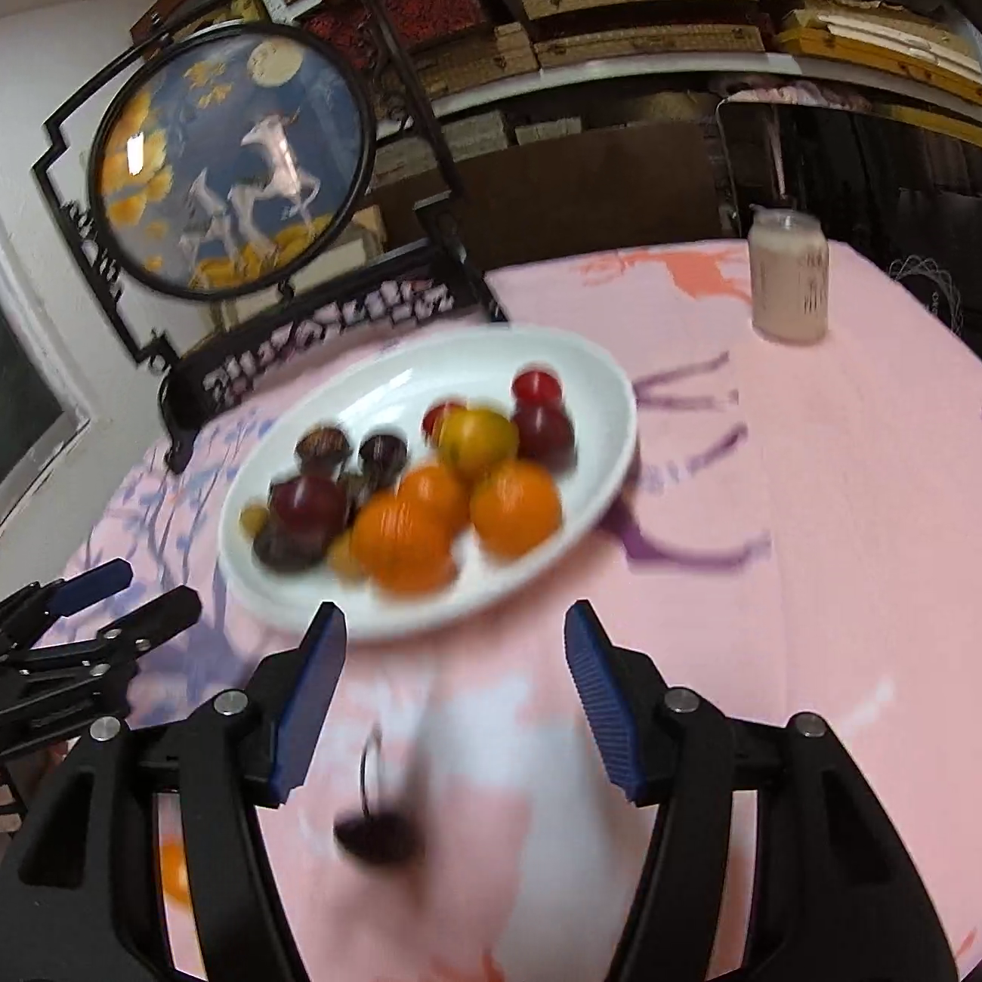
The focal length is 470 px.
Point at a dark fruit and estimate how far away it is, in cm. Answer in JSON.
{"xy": [538, 387], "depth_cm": 26.3}
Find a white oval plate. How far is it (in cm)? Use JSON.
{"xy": [475, 362], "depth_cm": 33.3}
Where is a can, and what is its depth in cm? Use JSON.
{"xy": [790, 250], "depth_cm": 22.0}
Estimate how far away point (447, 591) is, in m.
0.206
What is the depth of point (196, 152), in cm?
30.1
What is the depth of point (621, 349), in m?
0.319
